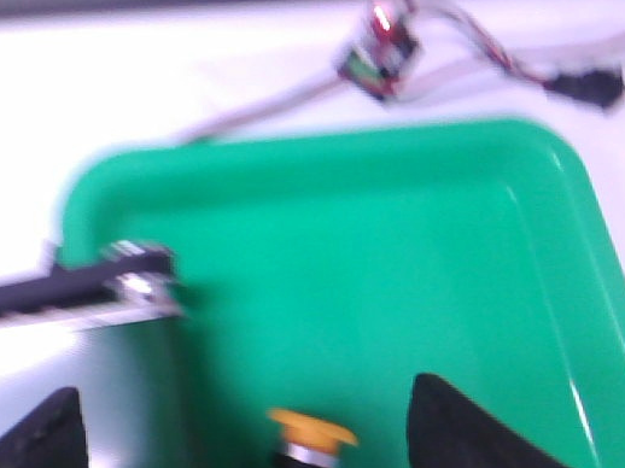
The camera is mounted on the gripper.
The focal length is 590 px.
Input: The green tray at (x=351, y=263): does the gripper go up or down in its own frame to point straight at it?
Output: down
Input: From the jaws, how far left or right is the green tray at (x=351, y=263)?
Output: right 2.0 inches
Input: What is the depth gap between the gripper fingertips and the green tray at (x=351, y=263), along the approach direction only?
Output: approx. 7.1 inches
